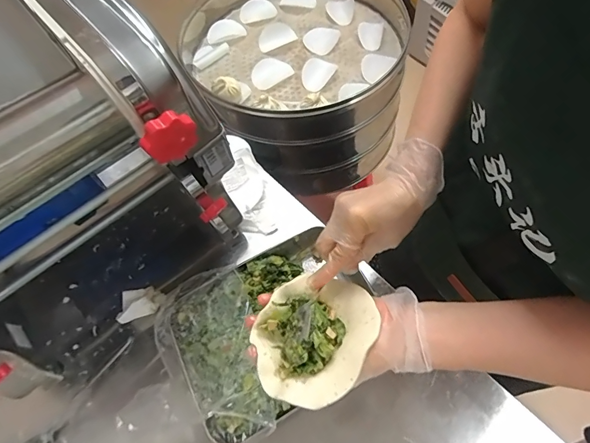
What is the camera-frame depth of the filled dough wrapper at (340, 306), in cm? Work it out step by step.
Opposite edges: (313, 274), (312, 410)
Actual size across the view: about 12.9 cm
Size in pixels = sqrt((313 - 312)^2 + (410 - 274)^2) = 136 px
Focal length: about 390 px
Distance = focal length * actual size / size in pixels = 390 * 12.9 / 136 = 37.0 cm
